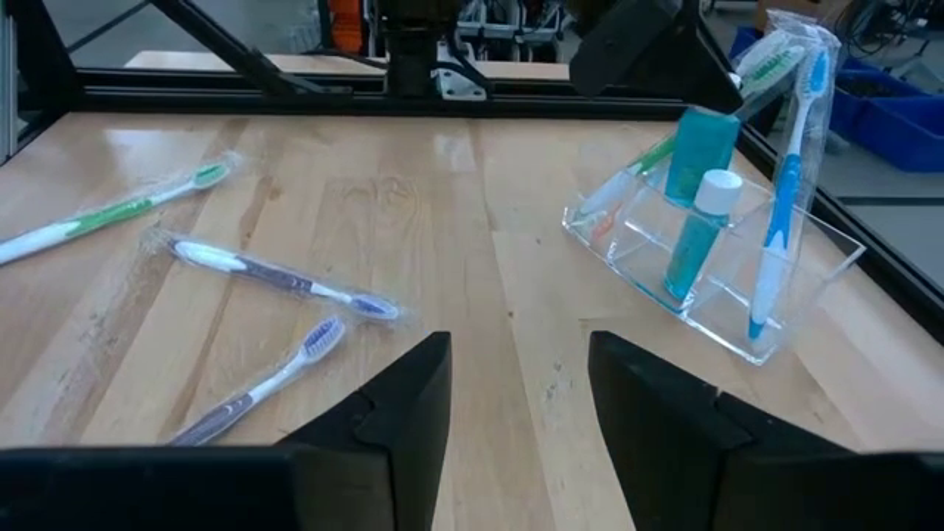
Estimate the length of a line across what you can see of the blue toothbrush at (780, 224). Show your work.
Physical size ≈ 17.7 cm
Opposite edges: (755, 337), (819, 51)
Size in pixels = √((819 − 755)² + (337 − 51)²) = 293 px
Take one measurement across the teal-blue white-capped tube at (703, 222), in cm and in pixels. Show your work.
Physical size ≈ 8.8 cm
Opposite edges: (669, 291), (729, 171)
Size in pixels = √((729 − 669)² + (291 − 171)²) = 134 px
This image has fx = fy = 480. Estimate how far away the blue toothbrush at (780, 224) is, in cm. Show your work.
Depth = focal length × physical size ÷ size in pixels = 480 × 17.7 ÷ 293 = 29.0 cm
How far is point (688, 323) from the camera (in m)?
0.327
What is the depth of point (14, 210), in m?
0.366
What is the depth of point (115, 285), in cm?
31.6
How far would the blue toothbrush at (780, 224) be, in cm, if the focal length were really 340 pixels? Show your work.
Depth = focal length × physical size ÷ size in pixels = 340 × 17.7 ÷ 293 = 20.5 cm
